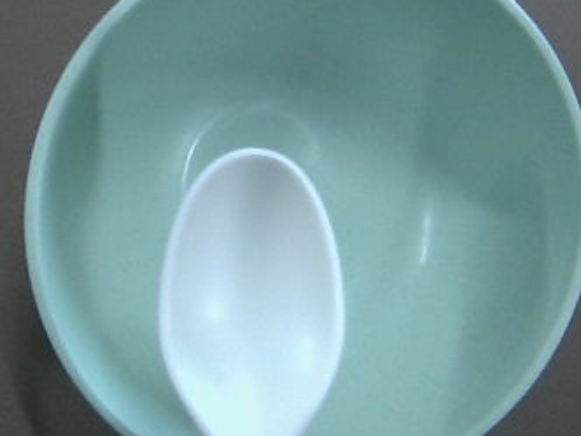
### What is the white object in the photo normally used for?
It is a spoon, normally used for scooping, stirring or eating food.

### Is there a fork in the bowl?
No, there is no fork in the bowl.

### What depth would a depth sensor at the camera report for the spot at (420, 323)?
9.2 inches

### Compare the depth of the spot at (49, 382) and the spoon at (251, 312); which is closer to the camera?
the spoon at (251, 312)

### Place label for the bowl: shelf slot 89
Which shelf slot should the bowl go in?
The bowl should go in shelf slot 89.

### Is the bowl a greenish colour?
Yes, it's pale green.

